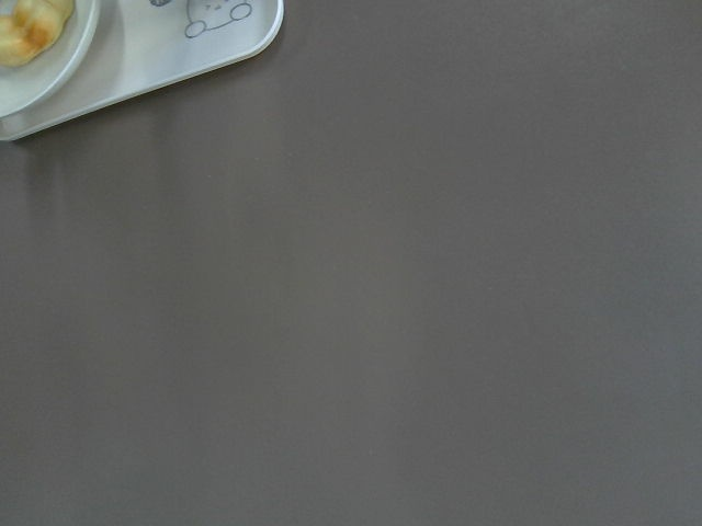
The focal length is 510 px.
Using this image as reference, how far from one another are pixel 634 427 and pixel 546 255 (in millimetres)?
112

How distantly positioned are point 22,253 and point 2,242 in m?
0.028

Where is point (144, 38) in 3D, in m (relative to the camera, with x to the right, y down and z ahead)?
(-0.170, -0.182, 0.413)

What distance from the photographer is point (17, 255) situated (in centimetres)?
45.6

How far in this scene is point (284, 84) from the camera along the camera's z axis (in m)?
0.373

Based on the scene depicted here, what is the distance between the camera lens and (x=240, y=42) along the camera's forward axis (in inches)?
15.05

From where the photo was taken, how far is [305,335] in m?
0.362

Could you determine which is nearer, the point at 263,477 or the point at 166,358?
the point at 263,477

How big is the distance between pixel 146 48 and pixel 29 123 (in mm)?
137

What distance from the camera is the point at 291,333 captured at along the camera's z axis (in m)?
0.365

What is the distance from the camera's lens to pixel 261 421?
37.1 cm

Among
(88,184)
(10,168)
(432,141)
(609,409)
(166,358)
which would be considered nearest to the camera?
(609,409)

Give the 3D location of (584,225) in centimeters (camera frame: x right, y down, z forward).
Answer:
(14.0, -2.2, 30.7)

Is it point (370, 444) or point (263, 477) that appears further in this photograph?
point (263, 477)

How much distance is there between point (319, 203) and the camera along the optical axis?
1.184ft

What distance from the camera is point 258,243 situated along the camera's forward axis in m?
0.376

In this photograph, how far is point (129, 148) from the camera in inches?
16.46

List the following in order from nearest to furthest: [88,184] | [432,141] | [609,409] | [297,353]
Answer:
1. [609,409]
2. [432,141]
3. [297,353]
4. [88,184]

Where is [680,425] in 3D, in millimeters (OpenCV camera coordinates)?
(187, 94, 288)

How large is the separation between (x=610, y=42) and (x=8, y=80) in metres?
0.493

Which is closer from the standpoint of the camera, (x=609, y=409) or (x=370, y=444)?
(x=609, y=409)

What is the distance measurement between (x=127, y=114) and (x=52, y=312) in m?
0.184

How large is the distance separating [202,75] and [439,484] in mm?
346
